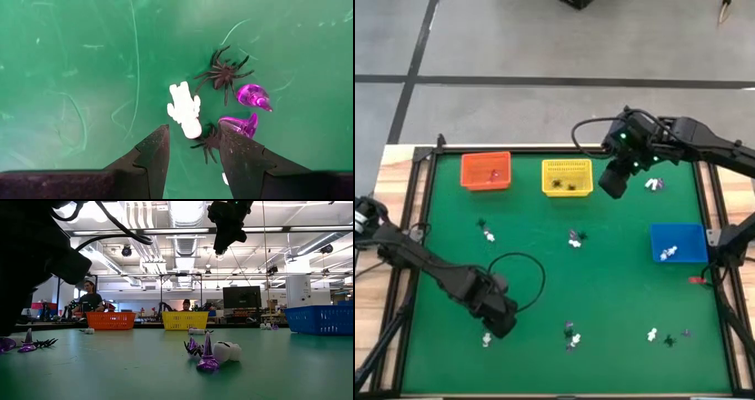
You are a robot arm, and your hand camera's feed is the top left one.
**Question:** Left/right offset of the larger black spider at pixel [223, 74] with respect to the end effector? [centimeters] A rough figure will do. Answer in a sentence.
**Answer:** The horizontal offset in the image from the tool tip to the larger black spider at pixel [223, 74] is 2 centimeters right.

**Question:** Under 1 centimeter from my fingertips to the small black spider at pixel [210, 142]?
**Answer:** No

